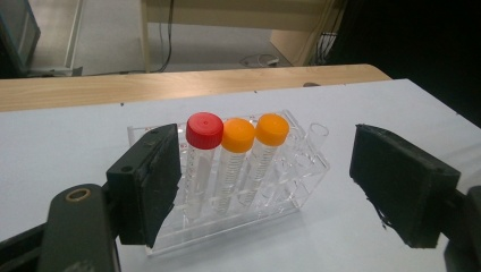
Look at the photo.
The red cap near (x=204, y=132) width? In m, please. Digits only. 0.020
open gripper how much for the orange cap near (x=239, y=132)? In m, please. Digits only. 0.018
